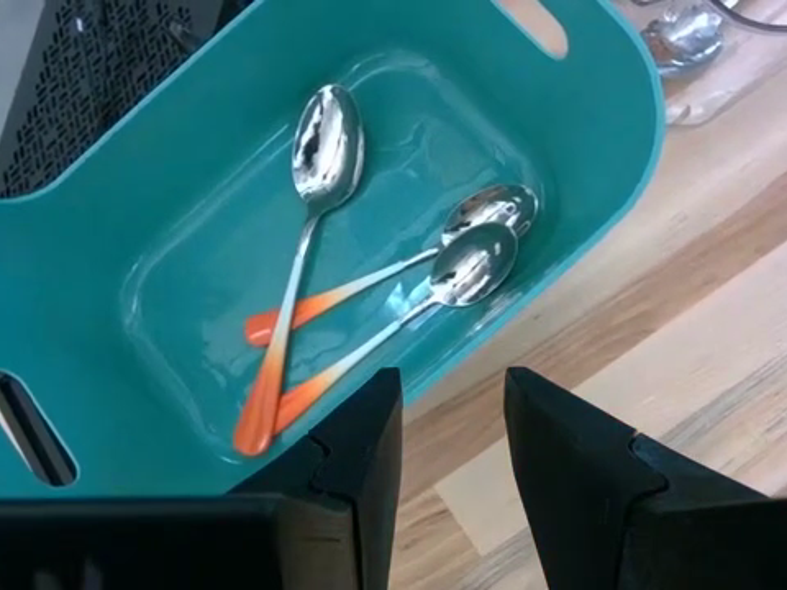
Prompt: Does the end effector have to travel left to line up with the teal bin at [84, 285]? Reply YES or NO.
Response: YES

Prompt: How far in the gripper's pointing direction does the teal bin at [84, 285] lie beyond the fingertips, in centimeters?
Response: 17.2 centimeters

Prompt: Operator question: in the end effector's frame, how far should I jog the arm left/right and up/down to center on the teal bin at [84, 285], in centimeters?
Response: 18.3 centimeters left; 3.4 centimeters down

